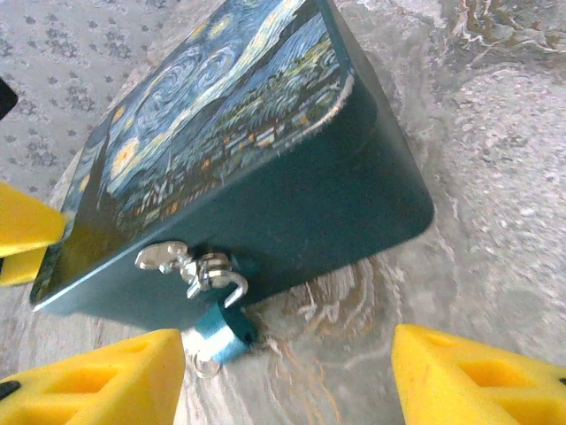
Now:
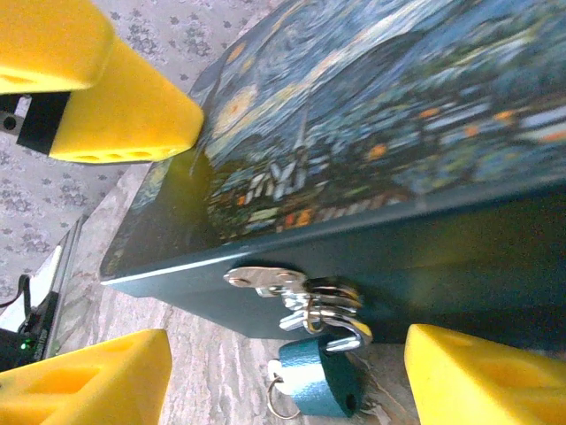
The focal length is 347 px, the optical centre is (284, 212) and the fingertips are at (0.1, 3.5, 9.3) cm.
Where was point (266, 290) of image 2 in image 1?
[166, 267]
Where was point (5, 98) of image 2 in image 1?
out of view
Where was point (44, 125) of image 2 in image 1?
out of view
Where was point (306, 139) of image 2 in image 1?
[172, 166]
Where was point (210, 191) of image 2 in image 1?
[116, 213]
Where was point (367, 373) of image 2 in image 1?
[260, 320]
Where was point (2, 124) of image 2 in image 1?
out of view
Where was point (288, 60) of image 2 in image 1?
[157, 117]
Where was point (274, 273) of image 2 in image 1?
[167, 248]
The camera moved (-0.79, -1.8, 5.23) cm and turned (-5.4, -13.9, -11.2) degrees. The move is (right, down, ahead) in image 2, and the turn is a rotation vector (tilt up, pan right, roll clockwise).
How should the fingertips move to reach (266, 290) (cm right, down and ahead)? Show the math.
Match in image 1: (166, 267)
Lens distortion: small
Without the rotation = (166, 267) rotated by (5.4, 13.9, 11.2) degrees = (250, 217)
Shift in y = 217 − 290 = -73 px
Pixels from centre = 217 − 212 = 5 px
Depth = (focal length × move down − pixels from centre × move ahead) / shift = (347 × (-1.8) − 5 × 5.23) / (-73) = (-624.6 − 26.15) / (-73) = -650.75 / (-73) = 8.9 cm
Right of the camera = (x − centre x) × depth / focal length = (266 − 284) × 8.9 / 347 = -0.5 cm
Down from the camera = (y − centre y) × depth / focal length = (290 − 212) × 8.9 / 347 = 2.0 cm
Offset = (right, down, depth) − fingertips = (-0.5, 2.0, 8.9) − (0.1, 3.5, 9.3) = (-0.6, -1.5, -0.4) cm
Between the fingers? maybe
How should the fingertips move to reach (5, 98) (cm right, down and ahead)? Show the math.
Match in image 1: out of view, so can't triangulate
Depth ≈ 14.7 cm
Right of the camera ≈ -12.0 cm
Down from the camera ≈ -4.9 cm
Offset = (right, down, depth) − fingertips = (-12.0, -4.9, 14.7) − (0.1, 3.5, 9.3) = (-12.1, -8.4, 5.4) cm
Between the fingers? no
